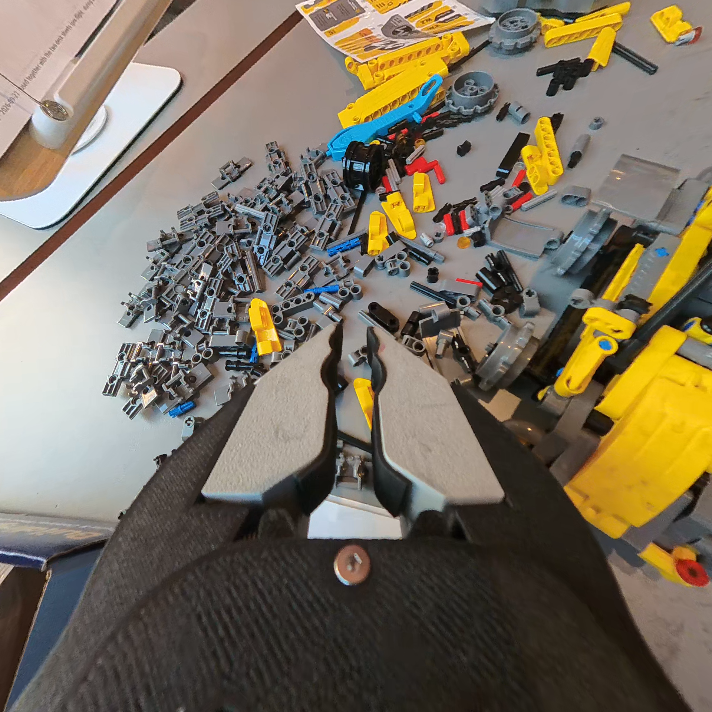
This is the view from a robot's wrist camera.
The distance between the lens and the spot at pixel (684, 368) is 108 millimeters.
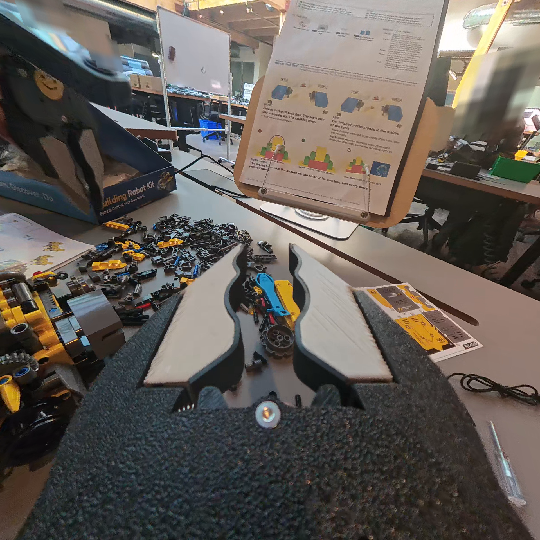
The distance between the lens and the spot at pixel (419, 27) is 418 millimeters.
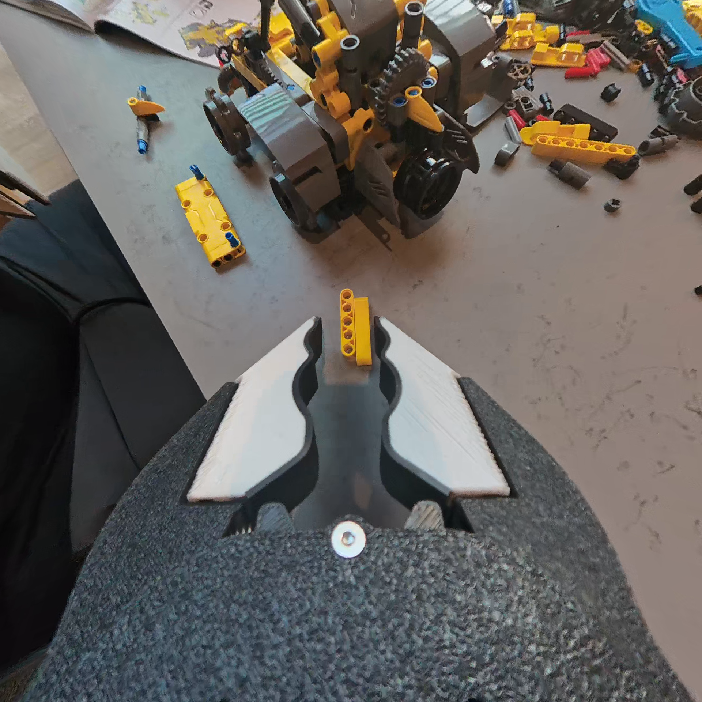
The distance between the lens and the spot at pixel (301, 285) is 180 millimeters.
